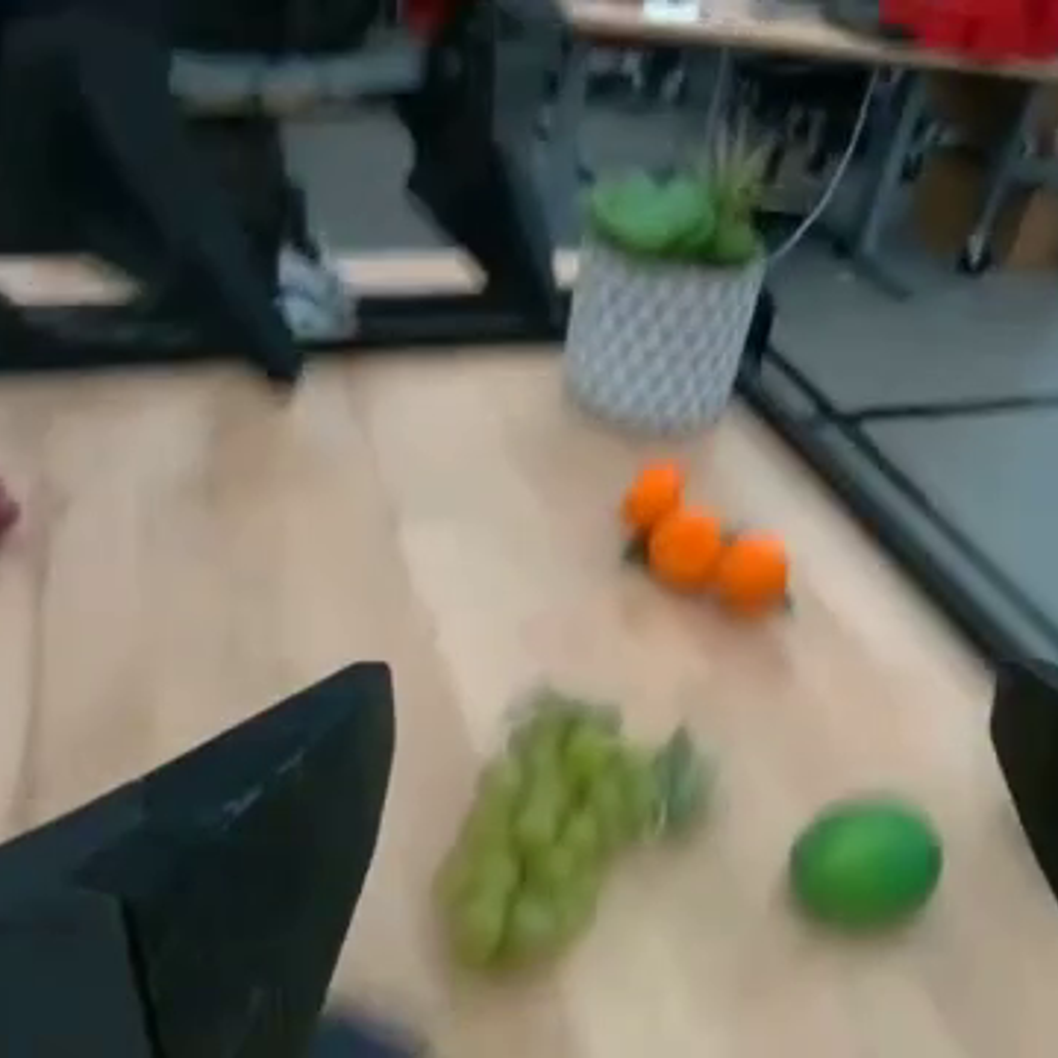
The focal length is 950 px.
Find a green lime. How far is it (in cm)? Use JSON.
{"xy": [868, 850], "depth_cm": 38.9}
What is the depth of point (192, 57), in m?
0.22
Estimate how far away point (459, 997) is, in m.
0.36
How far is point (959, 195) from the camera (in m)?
3.54
